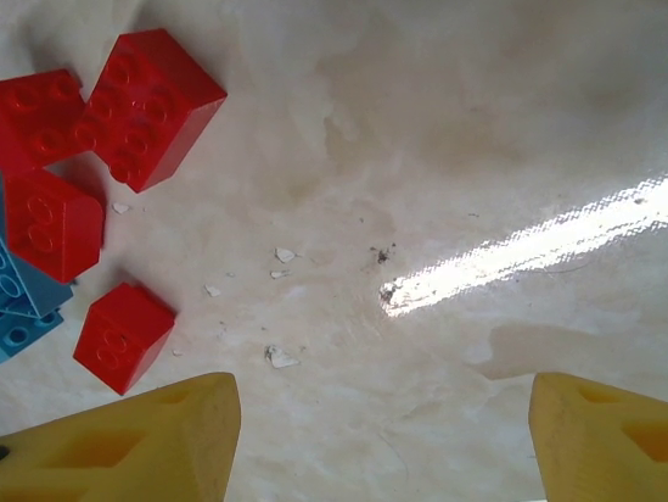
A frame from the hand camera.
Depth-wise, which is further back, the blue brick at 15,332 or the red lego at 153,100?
The blue brick.
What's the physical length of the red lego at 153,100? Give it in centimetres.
5.0 centimetres.
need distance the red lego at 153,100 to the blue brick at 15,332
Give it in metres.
0.180 metres.
